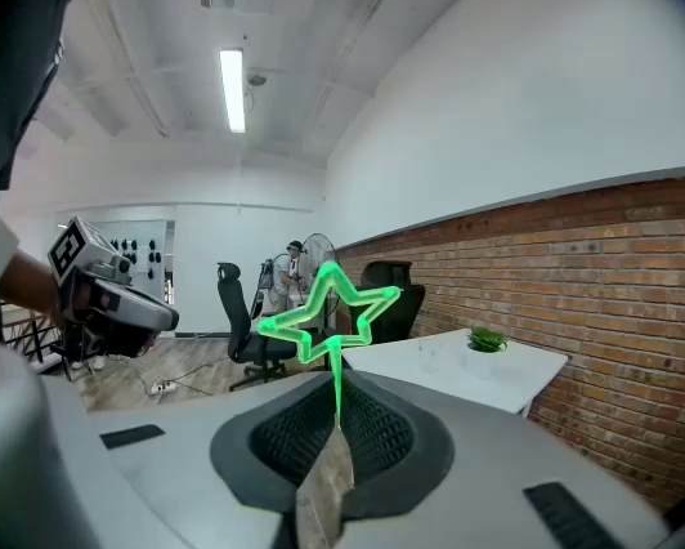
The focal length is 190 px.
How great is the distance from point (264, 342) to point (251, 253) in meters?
2.096

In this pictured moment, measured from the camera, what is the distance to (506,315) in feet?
2.764

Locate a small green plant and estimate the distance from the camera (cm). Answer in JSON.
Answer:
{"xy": [486, 339], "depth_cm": 52.5}

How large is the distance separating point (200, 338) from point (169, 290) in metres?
1.230

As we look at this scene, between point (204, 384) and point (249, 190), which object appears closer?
point (204, 384)

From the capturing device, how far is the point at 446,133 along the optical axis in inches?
40.12

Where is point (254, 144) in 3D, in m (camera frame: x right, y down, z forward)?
(-1.535, -2.299, 2.908)

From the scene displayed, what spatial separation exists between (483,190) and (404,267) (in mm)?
617

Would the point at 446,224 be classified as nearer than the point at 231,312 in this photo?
Yes

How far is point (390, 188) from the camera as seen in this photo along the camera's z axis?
1628 millimetres

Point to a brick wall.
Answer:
(645,290)

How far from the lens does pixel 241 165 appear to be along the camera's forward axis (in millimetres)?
2930

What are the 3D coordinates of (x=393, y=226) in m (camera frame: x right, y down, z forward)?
(0.431, -0.410, 1.606)

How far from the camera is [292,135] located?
2.757 m

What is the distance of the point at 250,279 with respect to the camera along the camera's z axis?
3028mm

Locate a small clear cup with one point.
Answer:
(428, 356)

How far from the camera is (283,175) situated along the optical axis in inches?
127.38

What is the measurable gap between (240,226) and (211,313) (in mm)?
1525

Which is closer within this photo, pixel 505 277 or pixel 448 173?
pixel 505 277

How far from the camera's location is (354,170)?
2314mm
